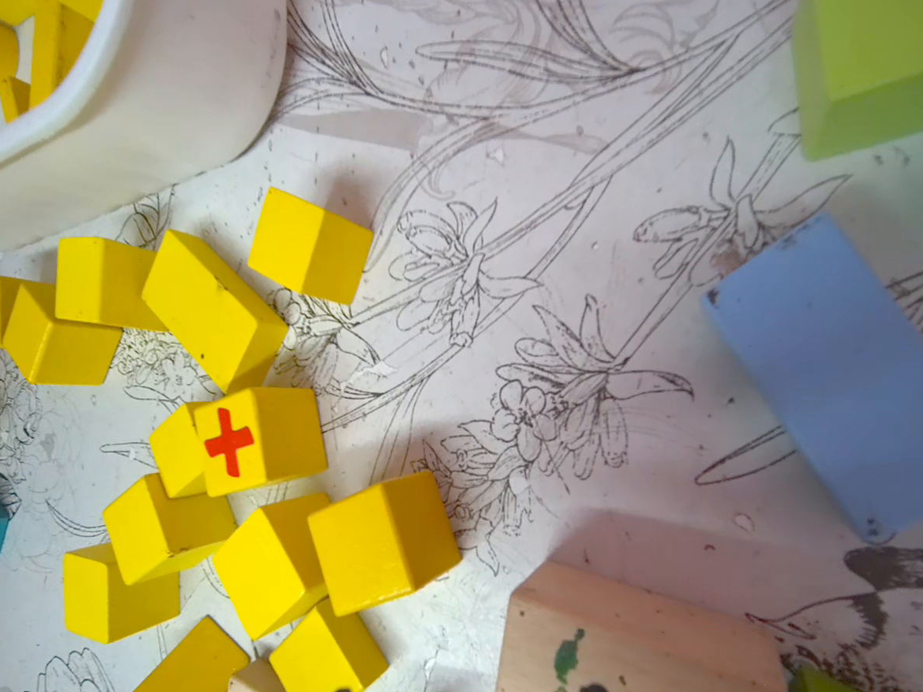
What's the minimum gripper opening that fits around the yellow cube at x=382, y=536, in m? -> Roughly 0.039 m.
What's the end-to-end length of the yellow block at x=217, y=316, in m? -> Roughly 0.062 m.
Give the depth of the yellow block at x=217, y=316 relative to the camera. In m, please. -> Roughly 0.191 m.
